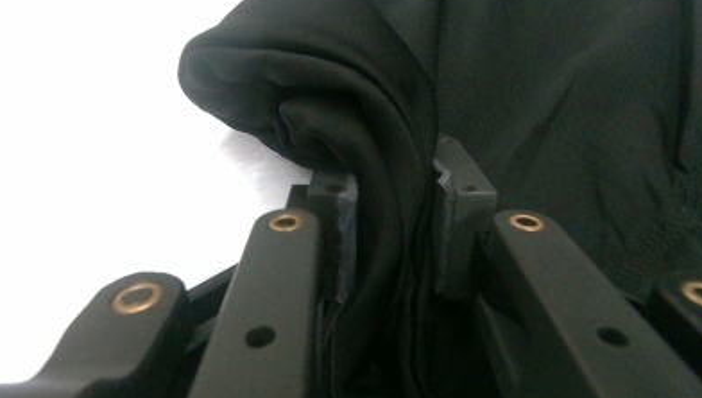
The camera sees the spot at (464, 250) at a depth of 9.0 cm.
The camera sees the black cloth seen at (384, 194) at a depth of 9.3 cm.
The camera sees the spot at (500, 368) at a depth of 6.6 cm.
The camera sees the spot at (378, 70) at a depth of 9.5 cm.
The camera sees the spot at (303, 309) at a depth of 6.0 cm.
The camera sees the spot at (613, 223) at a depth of 13.7 cm.
